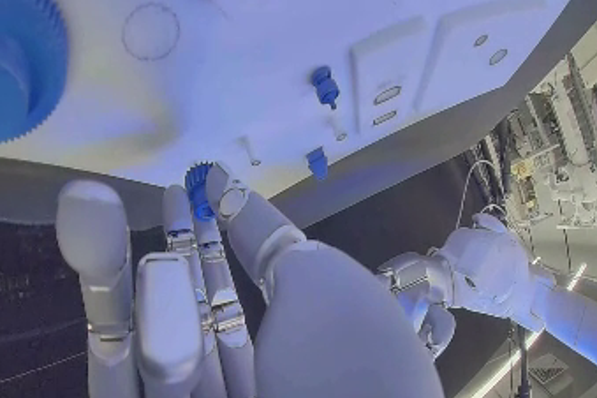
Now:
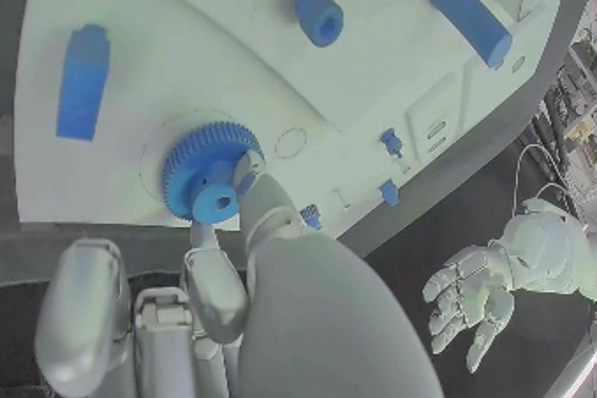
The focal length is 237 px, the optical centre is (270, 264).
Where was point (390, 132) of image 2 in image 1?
[324, 71]
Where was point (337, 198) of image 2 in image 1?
[243, 149]
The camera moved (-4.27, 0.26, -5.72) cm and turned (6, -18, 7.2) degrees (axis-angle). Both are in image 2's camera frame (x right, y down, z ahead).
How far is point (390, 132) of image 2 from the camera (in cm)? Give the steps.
Match in image 1: (324, 71)
Lens distortion: too large to triangulate
Estimated depth ≈ 17.6 cm
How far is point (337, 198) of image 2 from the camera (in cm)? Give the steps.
Match in image 1: (243, 149)
Lens distortion: too large to triangulate
Estimated depth ≈ 25.1 cm
